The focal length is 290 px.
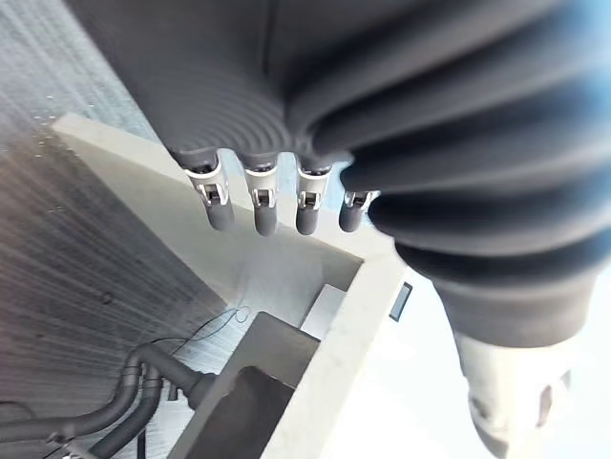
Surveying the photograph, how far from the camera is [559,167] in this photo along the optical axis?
5.3 cm

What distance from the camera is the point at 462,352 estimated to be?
0.138m

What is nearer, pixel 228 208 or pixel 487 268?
pixel 487 268

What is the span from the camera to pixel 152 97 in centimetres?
6.8

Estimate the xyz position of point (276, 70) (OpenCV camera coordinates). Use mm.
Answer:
(-7, -31, 54)

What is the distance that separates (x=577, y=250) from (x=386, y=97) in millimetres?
53

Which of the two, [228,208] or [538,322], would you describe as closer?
[538,322]

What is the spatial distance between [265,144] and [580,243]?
77 mm

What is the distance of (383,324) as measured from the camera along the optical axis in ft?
0.710

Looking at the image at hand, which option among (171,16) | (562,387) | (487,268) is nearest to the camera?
(171,16)

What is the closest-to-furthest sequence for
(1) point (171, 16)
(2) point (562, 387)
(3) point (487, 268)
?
(1) point (171, 16) < (3) point (487, 268) < (2) point (562, 387)

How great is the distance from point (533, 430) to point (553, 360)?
9.6 centimetres

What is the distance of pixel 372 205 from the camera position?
8.3 cm

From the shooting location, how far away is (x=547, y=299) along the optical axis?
0.262 feet

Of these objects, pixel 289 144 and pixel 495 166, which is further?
pixel 289 144

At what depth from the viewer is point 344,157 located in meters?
0.069

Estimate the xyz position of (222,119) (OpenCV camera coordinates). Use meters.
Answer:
(-0.022, -0.029, 0.071)

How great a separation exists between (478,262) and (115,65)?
97 millimetres

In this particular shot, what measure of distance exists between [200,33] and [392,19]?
0.107 feet

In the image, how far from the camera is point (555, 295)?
7.5 cm

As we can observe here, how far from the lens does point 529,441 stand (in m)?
0.191

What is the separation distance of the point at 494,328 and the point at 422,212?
0.217ft

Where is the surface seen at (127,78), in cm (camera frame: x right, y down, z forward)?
(-4.2, -3.6, 6.5)
